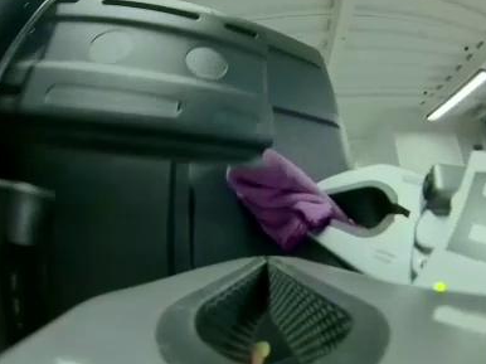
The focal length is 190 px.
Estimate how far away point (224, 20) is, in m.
0.141
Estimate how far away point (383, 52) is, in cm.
172.6
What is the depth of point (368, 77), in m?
2.144
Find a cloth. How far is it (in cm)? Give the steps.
Position in the image: (283, 198)
Endpoints: (260, 223), (307, 177)
Apparent size = √((307 - 260)² + (223 - 177)²) = 66 px
Actual size ≈ 6.0 cm
Depth = focal length · actual size / apparent size = 190 · 6.0 / 66 = 17.3 cm
